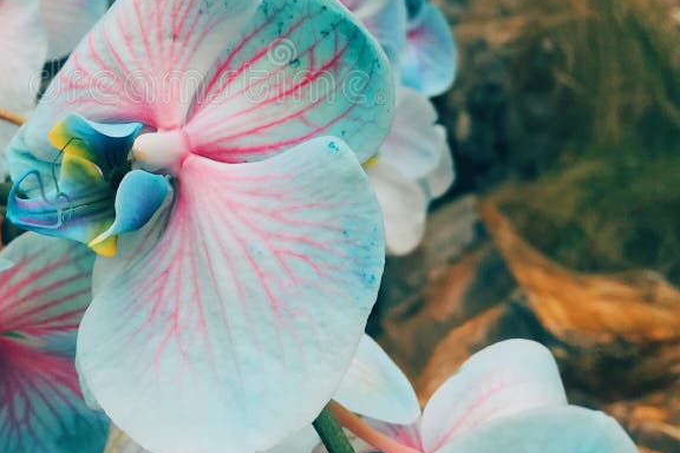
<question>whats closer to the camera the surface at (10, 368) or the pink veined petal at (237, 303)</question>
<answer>The pink veined petal at (237, 303)</answer>
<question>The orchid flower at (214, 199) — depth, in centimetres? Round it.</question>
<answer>22 cm</answer>
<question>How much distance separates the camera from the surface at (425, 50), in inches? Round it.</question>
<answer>15 in</answer>
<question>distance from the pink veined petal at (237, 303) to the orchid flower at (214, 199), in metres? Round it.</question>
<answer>0.02 m</answer>
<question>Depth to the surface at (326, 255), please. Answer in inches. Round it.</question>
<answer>8 in</answer>
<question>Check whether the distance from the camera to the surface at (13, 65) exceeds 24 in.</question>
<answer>No</answer>
